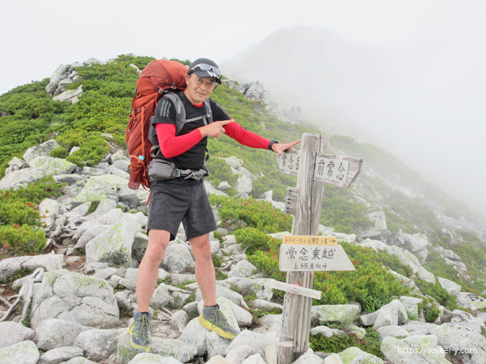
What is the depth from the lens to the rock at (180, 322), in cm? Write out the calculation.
Edges: (185, 311), (173, 328)
Physical size across the line of sight ≈ 26.9 cm
Size in pixels = √((185 - 173)² + (328 - 311)²) = 21 px
Focal length ≈ 290 px
Depth = focal length × physical size / size in pixels = 290 × 26.9 / 21 = 371.5 cm
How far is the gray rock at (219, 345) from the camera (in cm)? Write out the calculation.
Edges: (207, 331), (207, 359)
Physical size across the line of sight ≈ 31.9 cm
Size in pixels = 359 - 331 = 28 px
Depth = focal length × physical size / size in pixels = 290 × 31.9 / 28 = 330.4 cm
